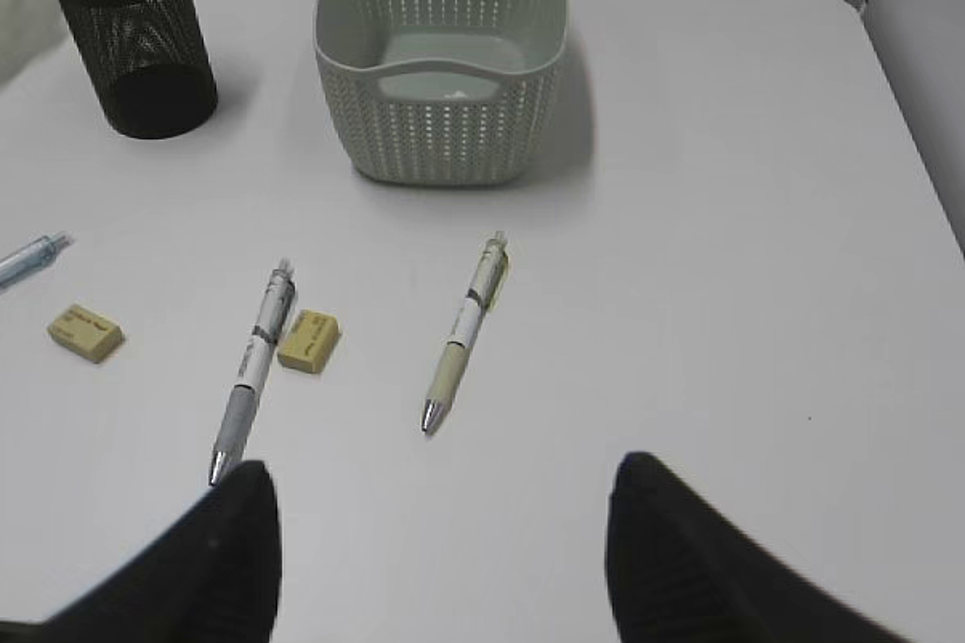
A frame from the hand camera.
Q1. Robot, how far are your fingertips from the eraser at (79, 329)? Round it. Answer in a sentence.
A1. Measured at the fingertips, my distance to the eraser at (79, 329) is 36 cm.

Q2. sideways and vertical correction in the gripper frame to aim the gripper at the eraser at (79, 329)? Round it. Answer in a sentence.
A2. In the gripper frame, pointing the fingers straight at the eraser at (79, 329) calls for a shift of 19 cm left and 9 cm down.

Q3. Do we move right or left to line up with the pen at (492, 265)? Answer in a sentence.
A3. In this image, the pen at (492, 265) sits on the gripper's right.

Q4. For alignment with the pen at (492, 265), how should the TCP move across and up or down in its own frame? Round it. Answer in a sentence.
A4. The in-plane displacement from the gripper axis to the pen at (492, 265) amounts to 3 cm right and 7 cm down.

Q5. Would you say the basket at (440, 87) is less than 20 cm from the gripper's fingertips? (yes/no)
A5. No

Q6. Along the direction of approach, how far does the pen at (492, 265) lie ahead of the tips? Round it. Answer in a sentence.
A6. Projected onto the approach axis, the distance from the fingertips to the pen at (492, 265) comes to 33 cm.

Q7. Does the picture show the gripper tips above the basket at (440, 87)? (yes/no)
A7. No.

